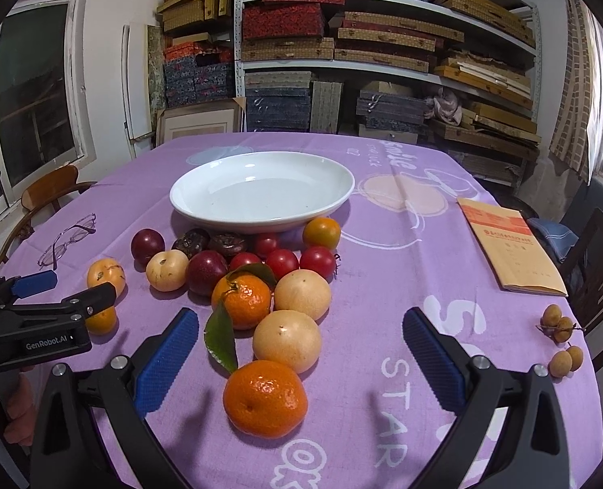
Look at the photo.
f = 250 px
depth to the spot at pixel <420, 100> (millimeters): 1149
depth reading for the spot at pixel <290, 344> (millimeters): 144
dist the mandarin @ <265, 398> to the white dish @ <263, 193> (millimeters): 299
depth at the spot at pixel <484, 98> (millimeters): 991
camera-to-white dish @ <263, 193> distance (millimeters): 360
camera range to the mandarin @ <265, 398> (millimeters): 107
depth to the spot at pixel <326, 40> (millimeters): 1000
